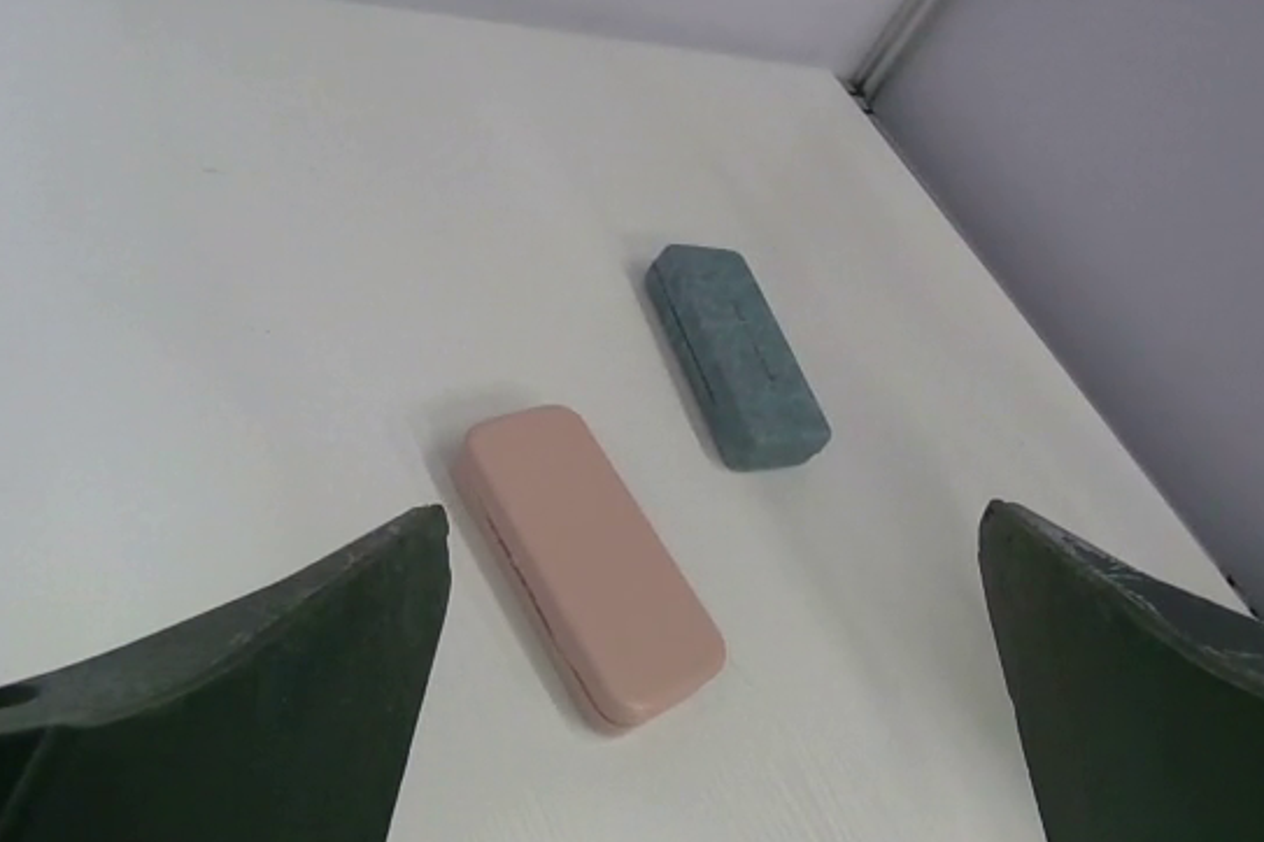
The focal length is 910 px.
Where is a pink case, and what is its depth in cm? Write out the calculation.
Pixel: (636, 645)
Opposite edges: (500, 420), (671, 705)
Span in the image = √((671 - 500)² + (705 - 420)²) = 332 px
Actual span ≈ 16.1 cm
Distance = focal length · actual span / span in the image = 910 · 16.1 / 332 = 44.1 cm
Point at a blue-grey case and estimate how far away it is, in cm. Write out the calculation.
Pixel: (746, 377)
Opposite edges: (677, 245), (787, 465)
Span in the image = √((787 - 677)² + (465 - 245)²) = 246 px
Actual span ≈ 16.3 cm
Distance = focal length · actual span / span in the image = 910 · 16.3 / 246 = 60.3 cm
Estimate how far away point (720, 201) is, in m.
0.71
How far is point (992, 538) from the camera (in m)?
0.15
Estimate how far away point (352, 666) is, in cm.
11.0
